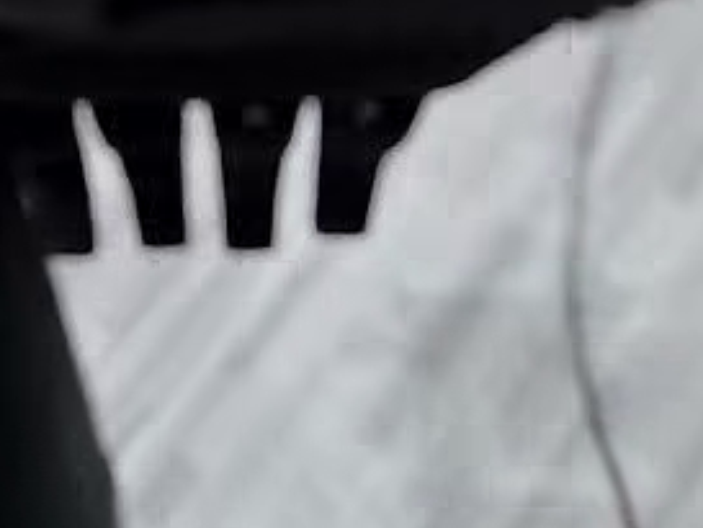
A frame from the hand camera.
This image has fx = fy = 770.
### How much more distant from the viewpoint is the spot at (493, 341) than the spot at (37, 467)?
25.6 inches

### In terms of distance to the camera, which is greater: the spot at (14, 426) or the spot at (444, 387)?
The spot at (444, 387)

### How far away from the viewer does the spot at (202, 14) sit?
2.3 inches

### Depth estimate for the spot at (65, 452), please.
2.9 inches

